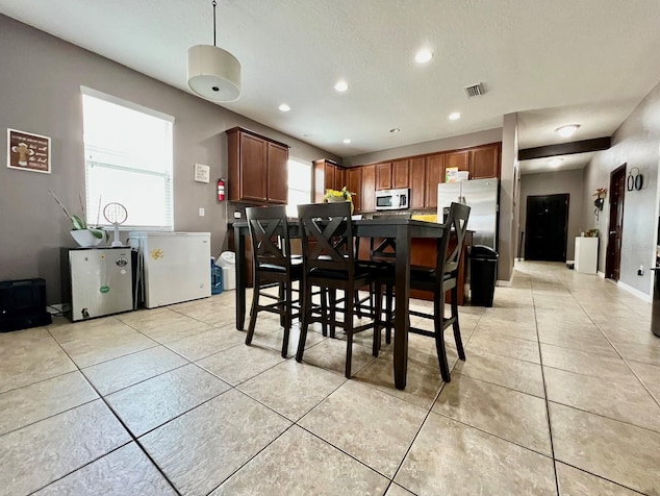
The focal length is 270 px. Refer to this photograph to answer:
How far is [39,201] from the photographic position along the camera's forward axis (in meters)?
2.54

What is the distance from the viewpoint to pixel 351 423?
1179mm

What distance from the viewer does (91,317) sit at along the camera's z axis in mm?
2574

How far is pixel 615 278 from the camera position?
15.7ft

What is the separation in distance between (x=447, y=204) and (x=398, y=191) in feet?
4.00

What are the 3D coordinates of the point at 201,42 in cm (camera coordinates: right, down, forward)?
(-125, -200, 261)

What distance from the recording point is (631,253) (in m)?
4.01

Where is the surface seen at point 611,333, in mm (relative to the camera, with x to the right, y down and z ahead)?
(2357, 717, 2254)

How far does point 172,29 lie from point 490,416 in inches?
146

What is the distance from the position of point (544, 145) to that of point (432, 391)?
6.97 m

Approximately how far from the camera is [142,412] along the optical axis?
49.4 inches

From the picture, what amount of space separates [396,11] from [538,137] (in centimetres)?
483

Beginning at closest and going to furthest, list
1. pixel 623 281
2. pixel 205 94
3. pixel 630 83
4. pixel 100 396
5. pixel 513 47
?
pixel 100 396 < pixel 205 94 < pixel 513 47 < pixel 630 83 < pixel 623 281

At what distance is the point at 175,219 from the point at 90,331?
170 cm

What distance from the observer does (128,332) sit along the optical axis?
7.34 feet

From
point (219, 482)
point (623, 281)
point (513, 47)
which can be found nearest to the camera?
point (219, 482)

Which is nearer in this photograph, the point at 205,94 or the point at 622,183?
the point at 205,94

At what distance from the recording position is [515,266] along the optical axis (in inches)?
297

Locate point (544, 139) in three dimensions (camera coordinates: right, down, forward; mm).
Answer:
(4427, -2243, 5528)

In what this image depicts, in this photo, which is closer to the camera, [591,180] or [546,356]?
[546,356]

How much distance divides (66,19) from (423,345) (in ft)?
13.5

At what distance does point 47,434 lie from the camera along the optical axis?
3.61 feet
